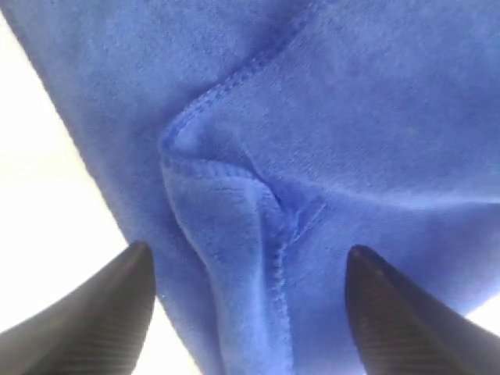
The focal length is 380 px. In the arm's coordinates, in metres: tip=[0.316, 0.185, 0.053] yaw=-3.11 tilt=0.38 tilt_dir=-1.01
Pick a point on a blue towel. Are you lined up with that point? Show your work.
Blue towel: at (320, 128)
Spot straight below the gripper: (264, 245)
Error right in the image ≈ 0.022 m
Error up in the image ≈ 0.048 m
Image right, in the arm's axes = (cos(yaw), sin(yaw)) = (cos(-3.11), sin(-3.11)) = (-1.000, -0.032)
Image up, in the arm's axes = (-sin(yaw), cos(yaw)) = (0.032, -1.000)
Move = error right × image right + error up × image up = 0.022 × (-1.000, -0.032) + 0.048 × (0.032, -1.000) = (-0.020, -0.049) m
Target = tip + move = (0.316, 0.185) + (-0.020, -0.049) = (0.296, 0.136) m
Length of the move = √((-0.020)² + (-0.049)²) = 0.053 m
Lined up (within 0.02 m)? 0.053 ≥ 0.02, so no
